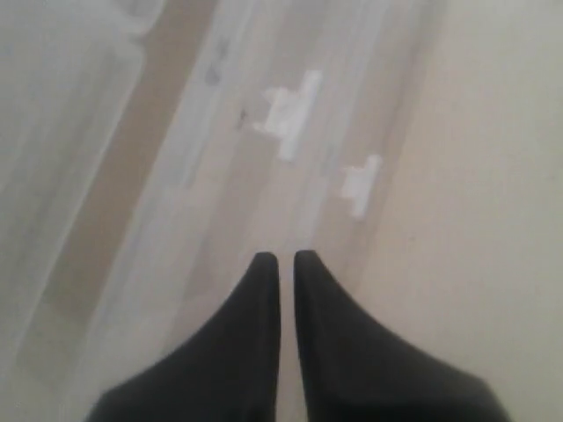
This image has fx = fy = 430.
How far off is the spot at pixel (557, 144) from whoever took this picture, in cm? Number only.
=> 18.8
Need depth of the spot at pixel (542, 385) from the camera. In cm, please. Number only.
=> 16.9
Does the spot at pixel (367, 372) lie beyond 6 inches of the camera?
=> no
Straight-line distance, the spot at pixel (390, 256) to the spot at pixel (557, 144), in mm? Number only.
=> 86
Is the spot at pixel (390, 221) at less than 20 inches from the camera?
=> yes
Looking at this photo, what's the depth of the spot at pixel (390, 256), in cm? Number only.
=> 20.9
